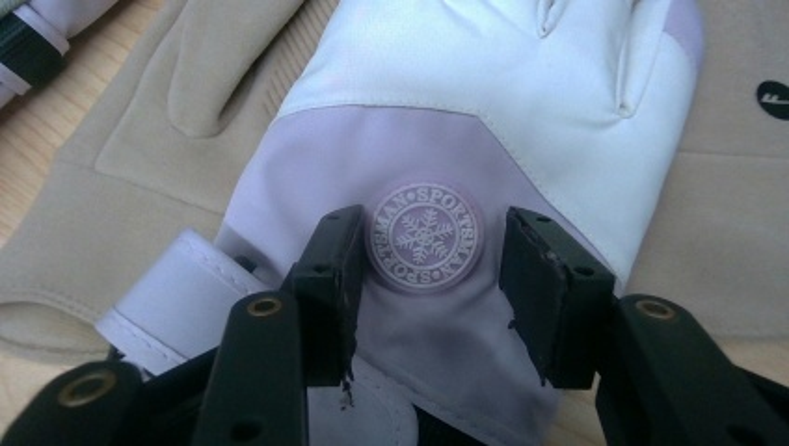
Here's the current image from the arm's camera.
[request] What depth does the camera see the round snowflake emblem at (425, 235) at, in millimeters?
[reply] 98 millimeters
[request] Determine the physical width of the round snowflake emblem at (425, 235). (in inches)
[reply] 1.0 inches
